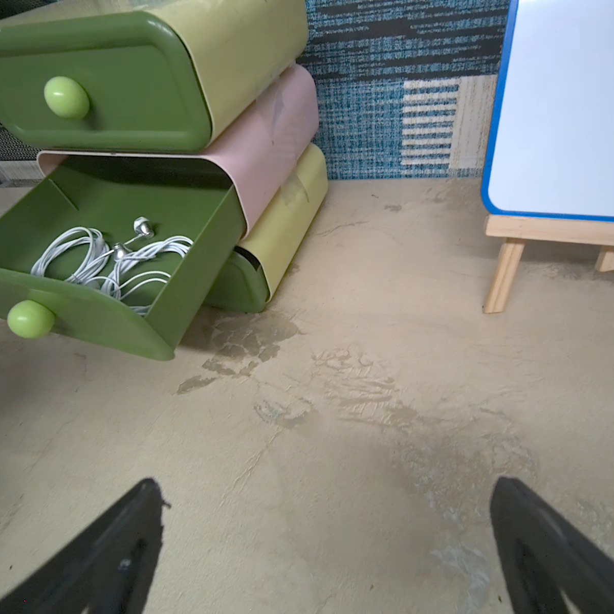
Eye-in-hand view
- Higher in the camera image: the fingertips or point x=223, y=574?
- The fingertips.
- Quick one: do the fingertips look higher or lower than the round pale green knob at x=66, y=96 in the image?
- Lower.
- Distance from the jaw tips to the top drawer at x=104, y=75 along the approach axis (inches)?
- 7.9 in.
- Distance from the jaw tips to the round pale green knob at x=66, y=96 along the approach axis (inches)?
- 7.9 in.
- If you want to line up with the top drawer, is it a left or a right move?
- Left.
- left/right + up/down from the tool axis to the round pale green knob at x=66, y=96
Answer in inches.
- Left: 7.0 in, up: 4.0 in.
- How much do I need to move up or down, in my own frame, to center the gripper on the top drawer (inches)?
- Up: 4.4 in.
